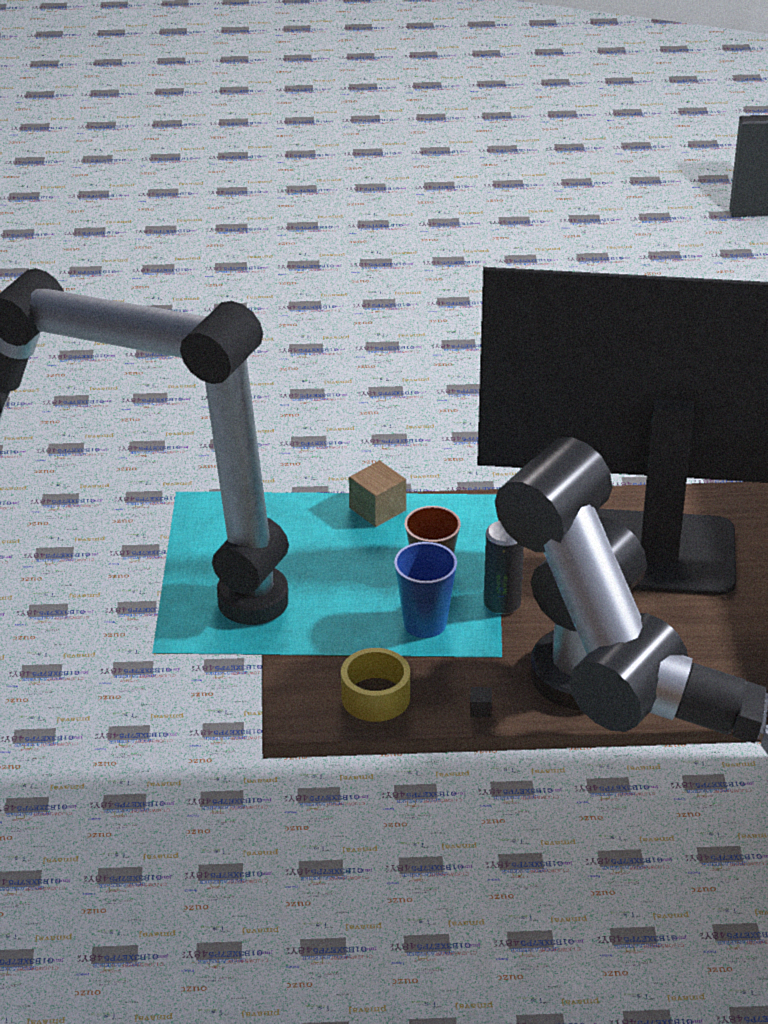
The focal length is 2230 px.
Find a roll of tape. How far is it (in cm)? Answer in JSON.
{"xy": [375, 700], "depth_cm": 294.2}
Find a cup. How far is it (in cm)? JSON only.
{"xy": [425, 587], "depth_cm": 301.6}
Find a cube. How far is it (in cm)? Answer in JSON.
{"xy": [377, 493], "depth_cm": 324.2}
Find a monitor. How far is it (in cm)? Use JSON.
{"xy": [633, 396], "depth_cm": 305.5}
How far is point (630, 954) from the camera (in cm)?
343.3
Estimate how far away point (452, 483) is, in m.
4.333
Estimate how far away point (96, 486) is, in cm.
433.0
